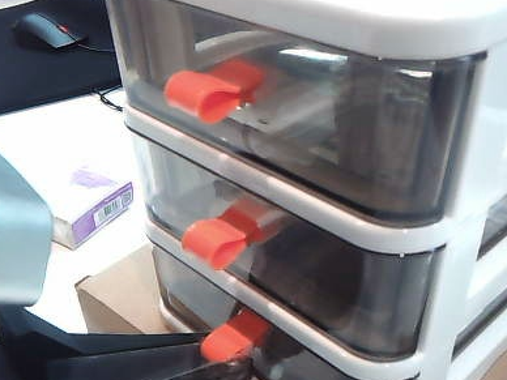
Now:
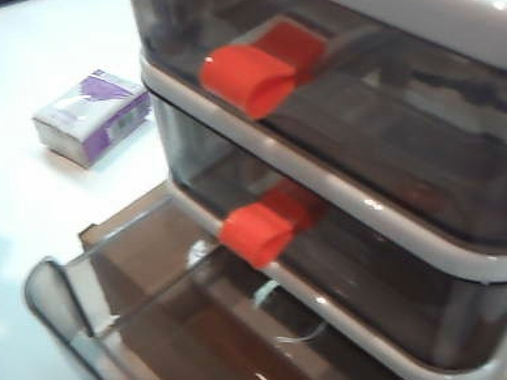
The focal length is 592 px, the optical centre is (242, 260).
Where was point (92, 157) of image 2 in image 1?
[79, 239]
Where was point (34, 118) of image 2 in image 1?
hidden
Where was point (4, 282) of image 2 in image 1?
out of view
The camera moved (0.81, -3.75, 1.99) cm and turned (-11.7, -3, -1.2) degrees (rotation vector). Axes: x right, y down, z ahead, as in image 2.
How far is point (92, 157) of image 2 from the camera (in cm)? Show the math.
Match in image 1: (79, 239)
Lens distortion: small
Corrected for the turn = (79, 239) rotated by (11.7, 3, 1.2) degrees = (110, 113)
Disparity in y = 113 - 157 = -44 px
Pixels from centre = 113 - 260 = -147 px
Depth = (focal length * move down - pixels from centre * move ahead) / disparity = (592 * (-3.75) - (-147) * 1.99) / (-44) = (-2220 - (-292.53)) / (-44) = -1927.47 / (-44) = 43.8 cm
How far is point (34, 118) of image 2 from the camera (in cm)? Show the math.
Match in image 1: hidden, so can't triangulate
Depth ≈ 43.2 cm
